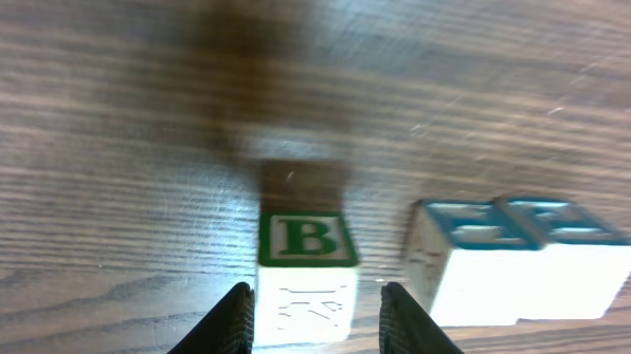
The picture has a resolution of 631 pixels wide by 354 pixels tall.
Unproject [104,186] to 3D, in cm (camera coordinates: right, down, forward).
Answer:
(-6.8, 0.3, 10.9)

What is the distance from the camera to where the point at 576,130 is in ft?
0.387

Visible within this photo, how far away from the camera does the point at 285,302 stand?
3.82 inches

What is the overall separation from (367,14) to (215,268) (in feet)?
0.329

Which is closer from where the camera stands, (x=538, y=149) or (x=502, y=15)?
(x=502, y=15)

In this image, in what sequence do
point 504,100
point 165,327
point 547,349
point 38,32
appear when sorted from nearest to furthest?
point 38,32 < point 504,100 < point 165,327 < point 547,349

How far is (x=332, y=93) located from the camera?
104mm

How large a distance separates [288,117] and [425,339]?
70mm

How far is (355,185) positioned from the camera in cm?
11.8

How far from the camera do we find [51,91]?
3.76 inches

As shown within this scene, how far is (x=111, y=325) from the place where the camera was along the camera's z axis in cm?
13.4

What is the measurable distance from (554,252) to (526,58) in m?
0.059

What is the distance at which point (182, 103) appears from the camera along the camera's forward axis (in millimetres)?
101

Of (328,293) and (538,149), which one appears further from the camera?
(538,149)

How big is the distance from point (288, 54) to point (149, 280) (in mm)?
96

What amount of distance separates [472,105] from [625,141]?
6.2 centimetres

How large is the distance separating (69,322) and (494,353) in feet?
0.622

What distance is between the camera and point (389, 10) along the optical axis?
0.314 feet

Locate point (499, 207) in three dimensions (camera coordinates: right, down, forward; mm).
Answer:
(66, 11, 124)

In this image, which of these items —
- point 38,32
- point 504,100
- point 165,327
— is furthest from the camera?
point 165,327

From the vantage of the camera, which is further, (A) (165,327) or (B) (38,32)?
(A) (165,327)

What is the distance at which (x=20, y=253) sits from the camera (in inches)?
4.57

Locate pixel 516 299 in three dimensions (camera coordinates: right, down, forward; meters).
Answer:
(0.064, 0.039, 0.109)
